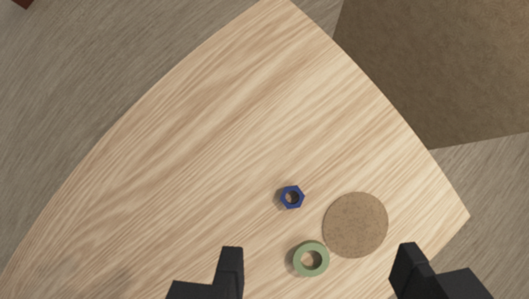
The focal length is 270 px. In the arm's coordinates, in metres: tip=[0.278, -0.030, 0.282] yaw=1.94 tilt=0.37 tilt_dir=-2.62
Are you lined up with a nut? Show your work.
Nut: pixel (297, 202)
Going straight down, the gripper lands at: (297, 197)
Offset right in the picture: about 0.001 m
Offset up in the picture: about -0.006 m
Picture right, in the arm's axes = (cos(yaw), sin(yaw)) = (cos(1.94), sin(1.94)) = (-0.361, 0.933)
Picture up, in the arm's axes = (-sin(yaw), cos(yaw)) = (-0.933, -0.361)
Move = offset right * picture right + offset up * picture up = 0.001 * (-0.361, 0.933) + (-0.006) * (-0.933, -0.361) = (0.005, 0.003) m
Goal = tip + move = (0.278, -0.030) + (0.005, 0.003) = (0.283, -0.027) m
Length of the move = sqrt(0.005^2 + 0.003^2) = 0.006 m
Lined up (within 0.02 m)? 0.006 < 0.02, so yes
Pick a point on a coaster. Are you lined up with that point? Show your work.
Coaster: pixel (355, 225)
Going straight down, the gripper lands at: (297, 197)
Offset right in the picture: about 0.091 m
Offset up in the picture: about -0.041 m
Picture right, in the arm's axes = (cos(yaw), sin(yaw)) = (cos(1.94), sin(1.94)) = (-0.361, 0.933)
Picture up, in the arm's axes = (-sin(yaw), cos(yaw)) = (-0.933, -0.361)
Move = offset right * picture right + offset up * picture up = 0.091 * (-0.361, 0.933) + (-0.041) * (-0.933, -0.361) = (0.005, 0.100) m
Goal = tip + move = (0.278, -0.030) + (0.005, 0.100) = (0.283, 0.070) m
Length of the move = sqrt(0.005^2 + 0.100^2) = 0.100 m
Lined up (within 0.02 m)? 0.100 >= 0.02, so no
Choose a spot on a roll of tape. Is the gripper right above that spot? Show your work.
Roll of tape: pixel (315, 268)
Going straight down, the gripper lands at: (297, 197)
Offset right in the picture: about 0.031 m
Offset up in the picture: about -0.105 m
Picture right, in the arm's axes = (cos(yaw), sin(yaw)) = (cos(1.94), sin(1.94)) = (-0.361, 0.933)
Picture up, in the arm's axes = (-sin(yaw), cos(yaw)) = (-0.933, -0.361)
Move = offset right * picture right + offset up * picture up = 0.031 * (-0.361, 0.933) + (-0.105) * (-0.933, -0.361) = (0.087, 0.067) m
Goal = tip + move = (0.278, -0.030) + (0.087, 0.067) = (0.365, 0.037) m
Length of the move = sqrt(0.087^2 + 0.067^2) = 0.110 m
Lined up (within 0.02 m)? 0.110 >= 0.02, so no
